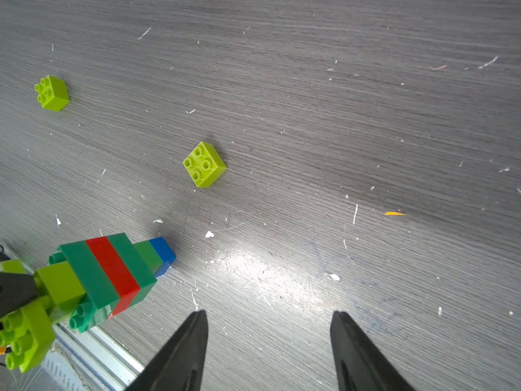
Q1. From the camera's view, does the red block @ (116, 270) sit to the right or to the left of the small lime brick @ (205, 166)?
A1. Left

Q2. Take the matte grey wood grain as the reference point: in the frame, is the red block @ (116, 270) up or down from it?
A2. Down

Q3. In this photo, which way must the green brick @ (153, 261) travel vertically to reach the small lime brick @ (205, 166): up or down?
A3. Up

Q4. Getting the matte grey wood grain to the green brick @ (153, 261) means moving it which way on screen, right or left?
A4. Left

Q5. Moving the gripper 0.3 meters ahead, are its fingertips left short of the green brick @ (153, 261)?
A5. No

